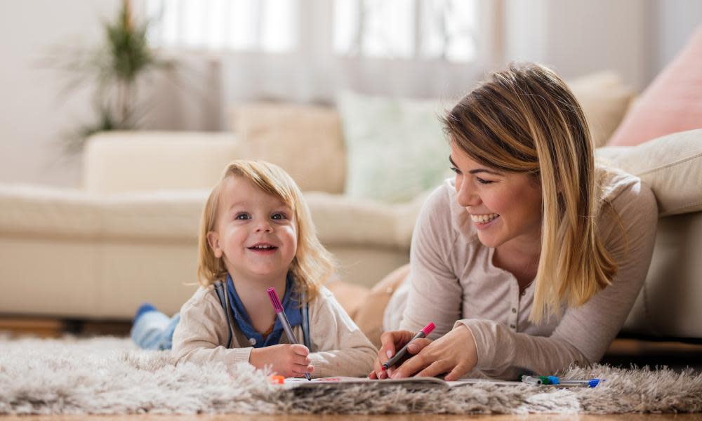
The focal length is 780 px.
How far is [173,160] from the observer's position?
3.08 metres

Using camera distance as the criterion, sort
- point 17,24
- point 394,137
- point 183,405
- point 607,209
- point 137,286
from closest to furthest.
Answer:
point 183,405 < point 607,209 < point 137,286 < point 394,137 < point 17,24

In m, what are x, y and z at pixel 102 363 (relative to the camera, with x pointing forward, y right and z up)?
(1.27, -0.40, -0.25)

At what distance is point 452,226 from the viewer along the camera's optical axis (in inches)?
58.9

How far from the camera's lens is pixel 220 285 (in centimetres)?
148

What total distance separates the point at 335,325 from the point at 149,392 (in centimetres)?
45

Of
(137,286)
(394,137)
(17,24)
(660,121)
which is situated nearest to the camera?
(660,121)

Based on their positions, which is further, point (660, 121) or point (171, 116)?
point (171, 116)

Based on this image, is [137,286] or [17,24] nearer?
[137,286]

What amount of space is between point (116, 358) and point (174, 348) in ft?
0.33

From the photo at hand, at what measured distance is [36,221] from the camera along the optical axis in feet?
7.80

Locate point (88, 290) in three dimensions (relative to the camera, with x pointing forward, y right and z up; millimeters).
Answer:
(2422, -809, -248)

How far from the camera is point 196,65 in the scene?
3.80 m

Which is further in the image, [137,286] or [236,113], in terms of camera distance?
[236,113]

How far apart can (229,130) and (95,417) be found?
2926 mm

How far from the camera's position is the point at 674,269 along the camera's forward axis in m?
1.54

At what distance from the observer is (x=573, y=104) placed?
1.32 metres

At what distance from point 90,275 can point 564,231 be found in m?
1.62

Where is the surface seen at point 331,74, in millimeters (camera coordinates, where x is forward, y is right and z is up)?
(3795, -93, 657)

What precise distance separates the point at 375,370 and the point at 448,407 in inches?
8.6

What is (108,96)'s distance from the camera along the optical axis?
375 cm

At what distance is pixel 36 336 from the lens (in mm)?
2387

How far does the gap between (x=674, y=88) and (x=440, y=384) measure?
128cm
